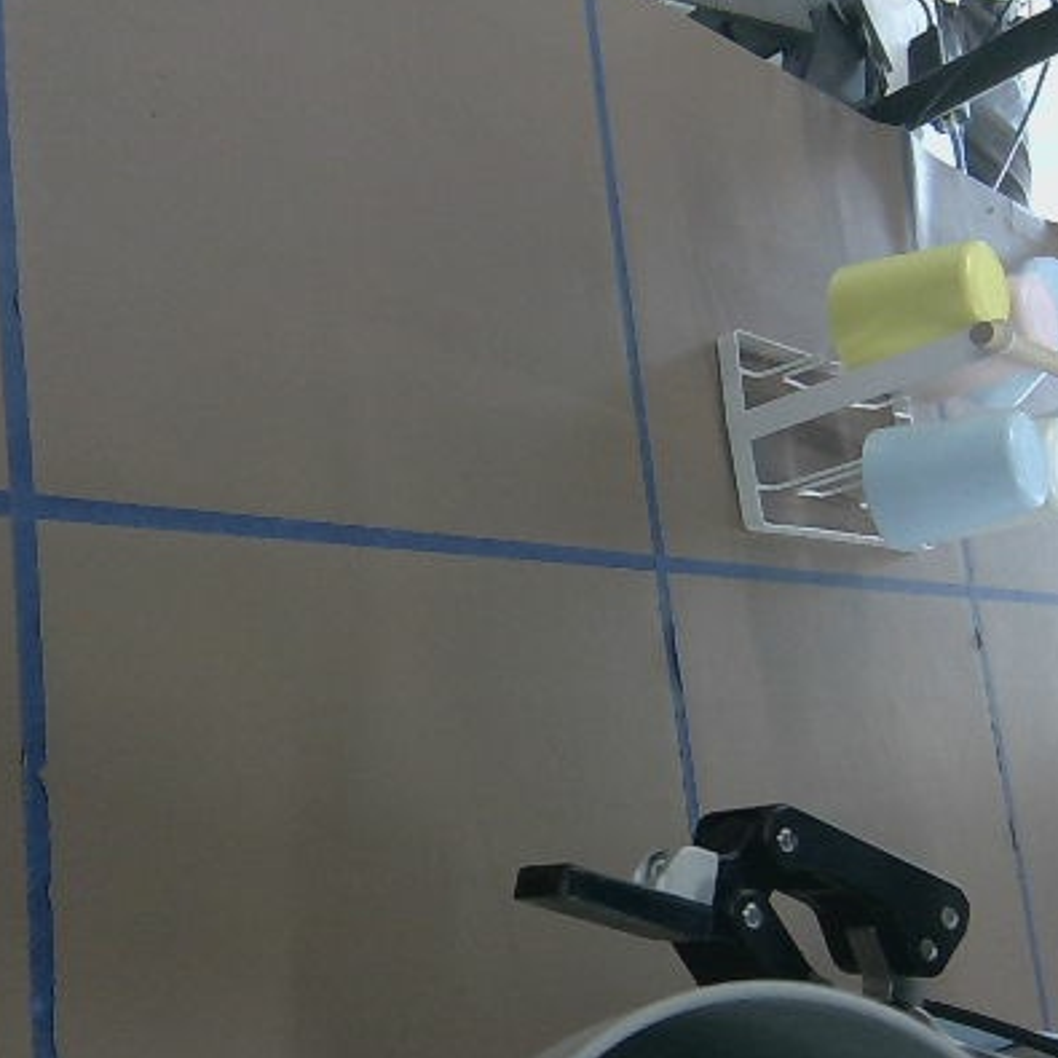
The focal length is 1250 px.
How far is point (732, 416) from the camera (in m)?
0.81
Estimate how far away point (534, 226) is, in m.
0.72
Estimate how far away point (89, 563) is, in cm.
49.1
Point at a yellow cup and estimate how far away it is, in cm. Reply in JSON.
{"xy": [893, 304], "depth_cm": 73.2}
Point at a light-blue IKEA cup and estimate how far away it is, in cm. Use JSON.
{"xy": [960, 478], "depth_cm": 75.0}
